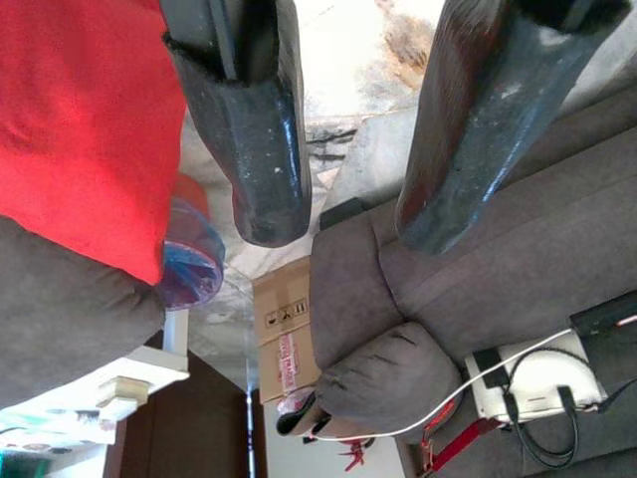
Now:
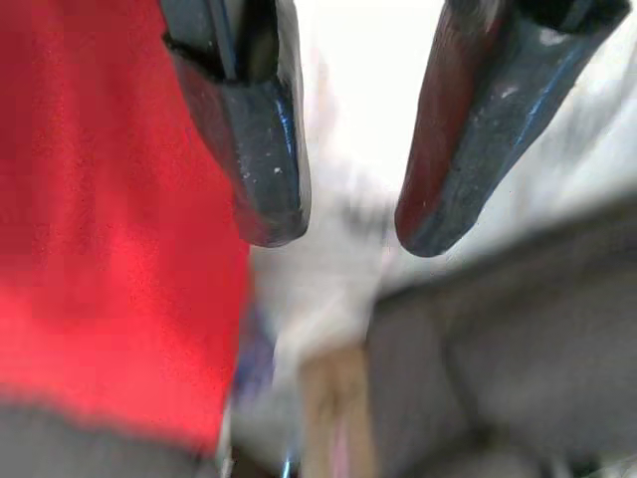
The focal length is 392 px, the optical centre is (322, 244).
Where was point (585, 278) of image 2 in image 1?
hidden
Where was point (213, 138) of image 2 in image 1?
on the gripper
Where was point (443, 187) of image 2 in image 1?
on the gripper
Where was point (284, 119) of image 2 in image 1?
on the gripper
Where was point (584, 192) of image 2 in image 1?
hidden
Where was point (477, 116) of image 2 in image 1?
on the gripper
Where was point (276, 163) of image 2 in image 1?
on the gripper
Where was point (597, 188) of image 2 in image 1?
hidden
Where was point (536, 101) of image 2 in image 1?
on the gripper
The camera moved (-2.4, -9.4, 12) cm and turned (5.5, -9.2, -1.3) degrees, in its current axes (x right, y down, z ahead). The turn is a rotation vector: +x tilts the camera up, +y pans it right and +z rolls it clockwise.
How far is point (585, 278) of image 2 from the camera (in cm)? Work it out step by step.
Match in image 1: hidden, so can't triangulate
Estimated depth ≈ 77.1 cm
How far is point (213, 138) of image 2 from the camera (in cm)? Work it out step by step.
Match in image 1: it moves with the camera, so can't triangulate
Estimated depth ≈ 6.0 cm
